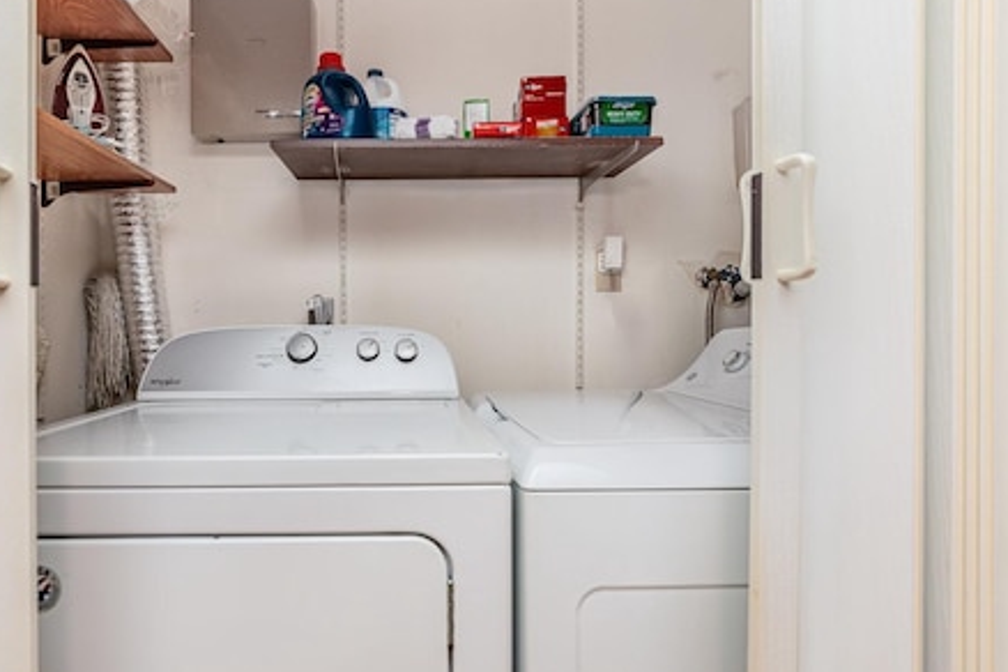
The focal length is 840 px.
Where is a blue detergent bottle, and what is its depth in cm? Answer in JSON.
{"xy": [334, 102], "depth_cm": 188.1}
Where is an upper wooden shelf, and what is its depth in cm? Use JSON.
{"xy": [461, 159], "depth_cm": 195.2}
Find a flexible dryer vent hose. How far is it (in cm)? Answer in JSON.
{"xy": [134, 224], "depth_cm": 193.1}
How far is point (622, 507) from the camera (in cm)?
115.0
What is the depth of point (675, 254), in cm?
212.6
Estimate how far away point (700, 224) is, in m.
2.12
